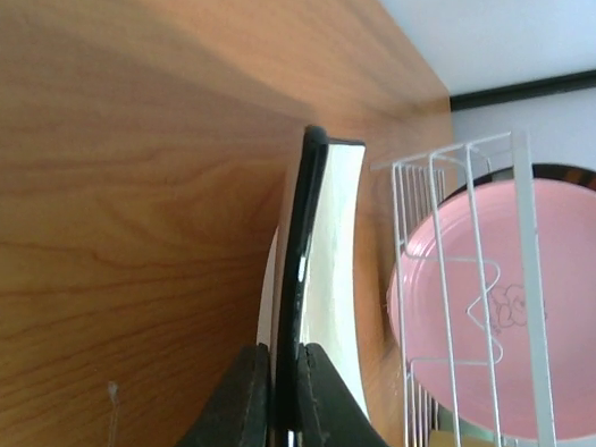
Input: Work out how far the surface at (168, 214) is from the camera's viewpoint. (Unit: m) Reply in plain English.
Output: The depth of the surface at (168, 214) is 0.157 m.
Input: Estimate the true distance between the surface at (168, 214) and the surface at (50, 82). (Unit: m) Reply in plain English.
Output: Going straight from the surface at (168, 214) to the surface at (50, 82) covers 0.058 m.
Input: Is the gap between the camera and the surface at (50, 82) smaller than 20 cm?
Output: yes
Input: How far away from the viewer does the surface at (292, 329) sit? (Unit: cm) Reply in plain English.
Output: The camera is separated from the surface at (292, 329) by 8.1 cm.
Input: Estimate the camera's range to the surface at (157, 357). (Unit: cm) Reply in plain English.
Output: The distance from the camera to the surface at (157, 357) is 14.8 cm.
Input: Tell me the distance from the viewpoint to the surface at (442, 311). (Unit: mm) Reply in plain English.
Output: The distance between the lens and the surface at (442, 311) is 362 mm.
